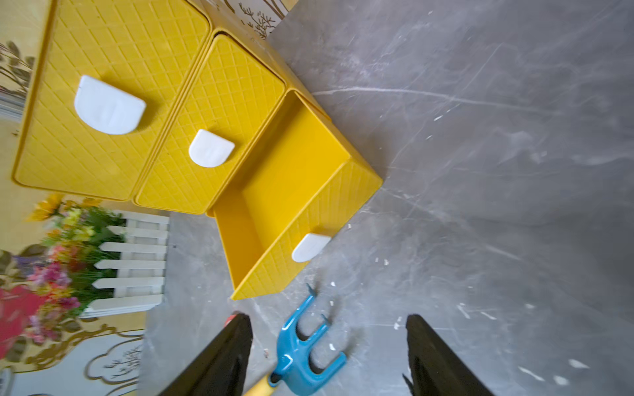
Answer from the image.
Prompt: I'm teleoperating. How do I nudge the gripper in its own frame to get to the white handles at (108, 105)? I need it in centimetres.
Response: 15.6 centimeters left, 7.3 centimeters up and 10.7 centimeters forward, gripper frame.

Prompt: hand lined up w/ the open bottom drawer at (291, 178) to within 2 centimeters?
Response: No

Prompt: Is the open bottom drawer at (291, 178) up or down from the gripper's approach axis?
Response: In the gripper's own frame, the vertical direction toward the open bottom drawer at (291, 178) is down.

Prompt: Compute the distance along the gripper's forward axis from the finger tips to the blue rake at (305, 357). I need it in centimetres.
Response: Around 7.6 centimeters forward.

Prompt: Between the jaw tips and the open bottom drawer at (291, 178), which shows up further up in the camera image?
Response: The open bottom drawer at (291, 178) is further up in the camera image.

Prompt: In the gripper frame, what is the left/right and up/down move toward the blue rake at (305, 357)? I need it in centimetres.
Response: To line the gripper up with the blue rake at (305, 357) in its own frame, it should move 2.1 centimeters left and 15.2 centimeters down.

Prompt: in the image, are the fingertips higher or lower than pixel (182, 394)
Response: In the image, the fingertips appear higher than pixel (182, 394).

